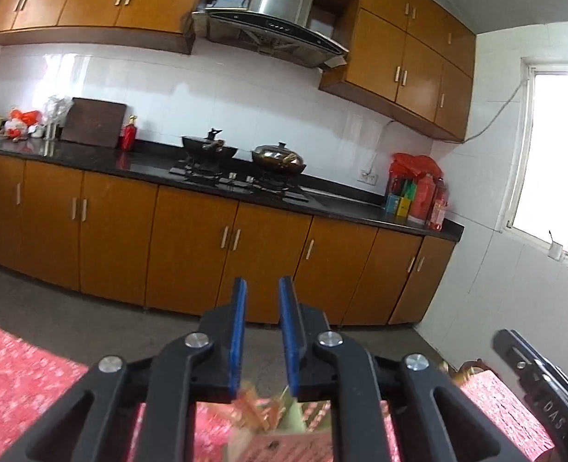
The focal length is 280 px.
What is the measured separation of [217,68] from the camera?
1.536 meters

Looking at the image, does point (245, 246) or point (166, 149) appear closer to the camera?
point (245, 246)

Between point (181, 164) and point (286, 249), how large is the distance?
29.76 inches

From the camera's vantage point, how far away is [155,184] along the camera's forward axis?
1.154 meters

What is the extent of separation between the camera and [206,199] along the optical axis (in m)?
1.239

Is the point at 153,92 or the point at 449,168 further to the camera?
the point at 449,168

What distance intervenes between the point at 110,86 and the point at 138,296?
4.303 feet

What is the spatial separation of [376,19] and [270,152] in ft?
3.615

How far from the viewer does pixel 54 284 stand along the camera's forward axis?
47.44 inches

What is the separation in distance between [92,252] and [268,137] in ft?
4.128

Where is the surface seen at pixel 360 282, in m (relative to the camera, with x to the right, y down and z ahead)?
(0.458, 0.304, 1.629)

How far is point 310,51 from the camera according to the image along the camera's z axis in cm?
137.3

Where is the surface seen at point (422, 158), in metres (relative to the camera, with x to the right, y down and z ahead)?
(1.093, -0.552, 1.987)

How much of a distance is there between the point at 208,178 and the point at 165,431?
137.3 centimetres

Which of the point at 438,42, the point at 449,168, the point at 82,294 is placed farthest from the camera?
the point at 449,168

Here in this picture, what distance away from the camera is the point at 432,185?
1.763 metres

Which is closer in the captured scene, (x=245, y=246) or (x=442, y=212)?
(x=245, y=246)

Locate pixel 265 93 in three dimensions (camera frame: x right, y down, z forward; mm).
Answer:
(-107, -881, 1667)

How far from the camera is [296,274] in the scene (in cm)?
149.2

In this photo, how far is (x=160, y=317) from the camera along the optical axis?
4.512 ft

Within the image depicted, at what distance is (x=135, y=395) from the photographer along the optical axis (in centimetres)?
6.0

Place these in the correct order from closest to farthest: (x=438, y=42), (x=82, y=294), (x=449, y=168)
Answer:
(x=82, y=294), (x=438, y=42), (x=449, y=168)

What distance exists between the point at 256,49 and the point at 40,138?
1.514 metres
